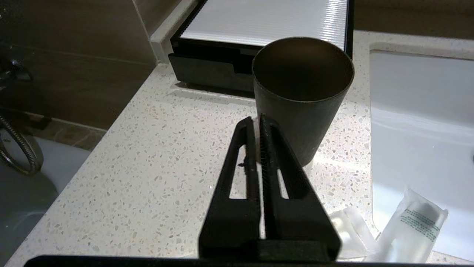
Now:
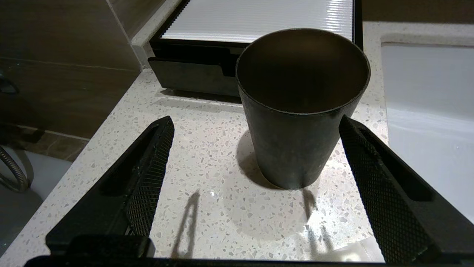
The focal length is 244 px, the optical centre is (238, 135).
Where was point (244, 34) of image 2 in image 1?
[252, 37]
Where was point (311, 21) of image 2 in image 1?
[310, 29]
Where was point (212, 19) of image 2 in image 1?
[225, 23]
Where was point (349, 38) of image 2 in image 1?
[341, 46]
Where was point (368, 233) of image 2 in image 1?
[350, 203]
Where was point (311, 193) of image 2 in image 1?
[306, 173]
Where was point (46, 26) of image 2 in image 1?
[72, 21]
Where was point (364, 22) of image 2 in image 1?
[356, 31]
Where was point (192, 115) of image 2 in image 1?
[204, 105]
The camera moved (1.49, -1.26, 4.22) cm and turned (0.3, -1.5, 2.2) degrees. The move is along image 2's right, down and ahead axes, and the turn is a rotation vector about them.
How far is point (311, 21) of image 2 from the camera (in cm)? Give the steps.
In image 1: (310, 29)
Lens distortion: small
With the camera's turn undone = (310, 29) rotated by (-0.3, 1.5, -2.2) degrees = (313, 27)
Parallax in y = 27 - 21 = 6 px, too small to triangulate
Depth by eye: about 24.8 cm
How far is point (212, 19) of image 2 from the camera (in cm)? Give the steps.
In image 1: (225, 23)
Lens distortion: small
With the camera's turn undone = (225, 23) rotated by (-0.3, 1.5, -2.2) degrees = (227, 25)
Parallax in x = 227 - 212 = 15 px
Pixels from centre = 227 - 238 = -11 px
Depth = (focal length * move right - pixels from centre * move ahead) / parallax = (244 * 1.49 - (-11) * 4.22) / 15 = (363.56 - (-46.42)) / 15 = 409.98 / 15 = 27.3 cm
